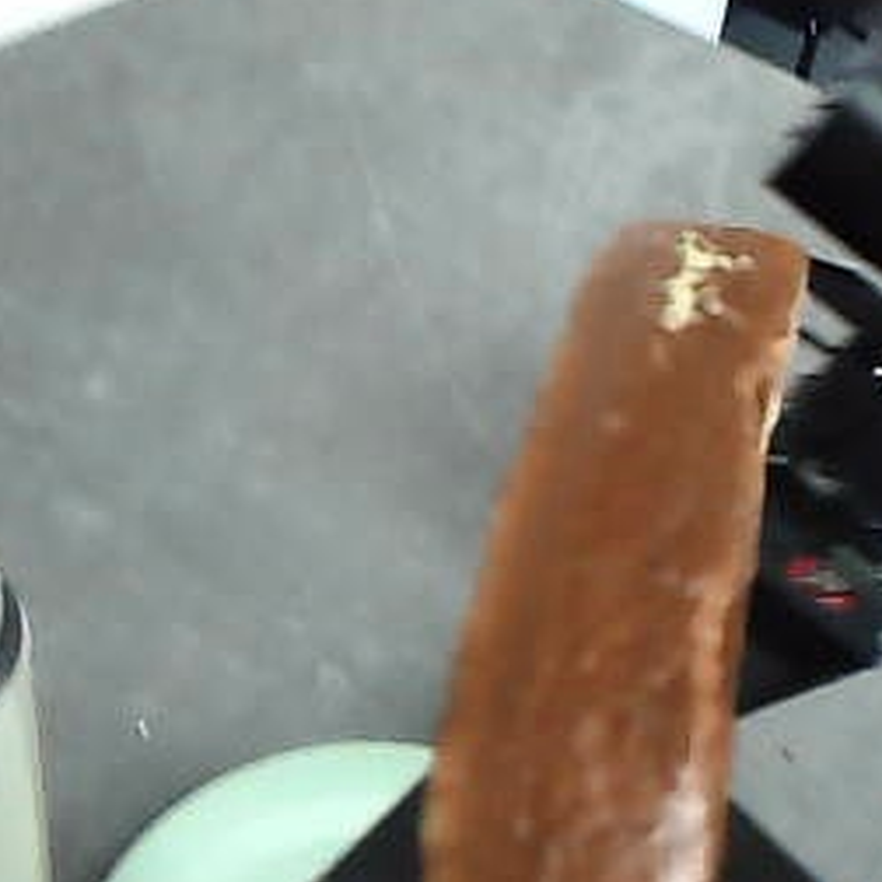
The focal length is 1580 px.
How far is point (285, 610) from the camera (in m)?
0.700
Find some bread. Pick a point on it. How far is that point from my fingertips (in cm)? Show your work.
Where the fingertips would meet: pixel (560, 777), depth: about 13.3 cm
Bread: pixel (603, 733), depth: about 8.4 cm
Ahead = object depth - fingertip depth = 8.4 - 13.3 = -4.9 cm
Right of the fingertips: about 0.2 cm
Down from the fingertips: about -1.2 cm
Total distance = sqrt(ahead^2 + right^2 + down^2) = sqrt((-4.9)^2 + 0.2^2 + (-1.2)^2) = 5.0 cm
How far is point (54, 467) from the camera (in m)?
0.742
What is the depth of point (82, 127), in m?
0.951
